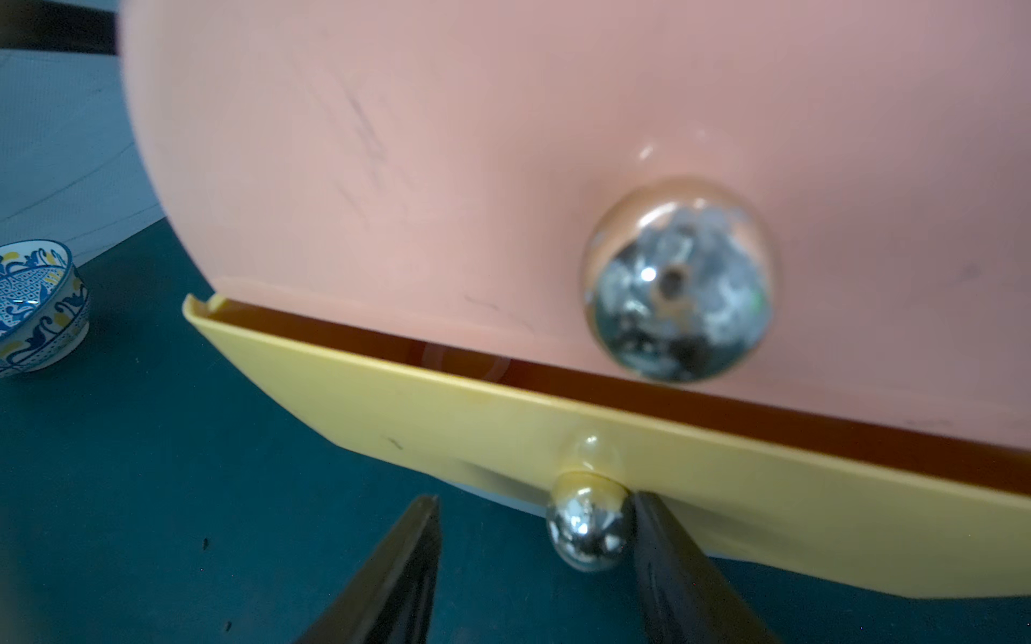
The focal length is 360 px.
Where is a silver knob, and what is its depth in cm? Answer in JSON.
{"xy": [588, 517], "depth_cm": 8.3}
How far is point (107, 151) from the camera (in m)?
0.387
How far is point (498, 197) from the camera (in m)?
0.050
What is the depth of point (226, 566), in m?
0.213
